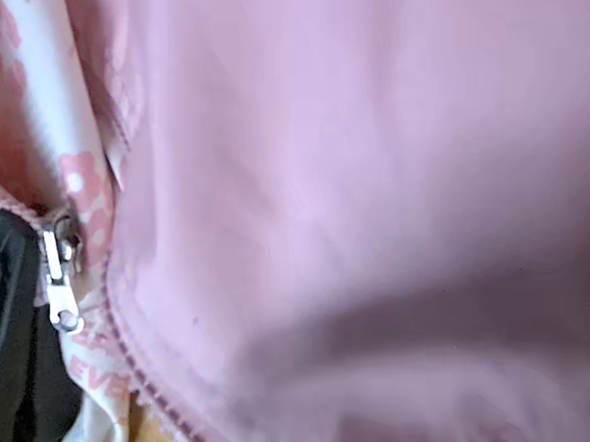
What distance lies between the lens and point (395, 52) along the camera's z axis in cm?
6.0

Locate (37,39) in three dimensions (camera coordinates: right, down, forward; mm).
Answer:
(-68, -44, 140)

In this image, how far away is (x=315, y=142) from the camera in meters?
0.073

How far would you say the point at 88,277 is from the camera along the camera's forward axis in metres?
0.150

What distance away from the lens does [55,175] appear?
0.486 feet

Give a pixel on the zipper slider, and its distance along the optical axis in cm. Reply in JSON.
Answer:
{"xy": [61, 273], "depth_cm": 14.7}

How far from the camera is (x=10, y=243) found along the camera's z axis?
0.144m

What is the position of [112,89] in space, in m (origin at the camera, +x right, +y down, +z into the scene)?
(-0.051, -0.034, 0.150)

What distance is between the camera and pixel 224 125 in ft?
0.273

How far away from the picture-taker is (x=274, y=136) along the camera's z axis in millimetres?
78

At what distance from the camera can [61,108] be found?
0.144m
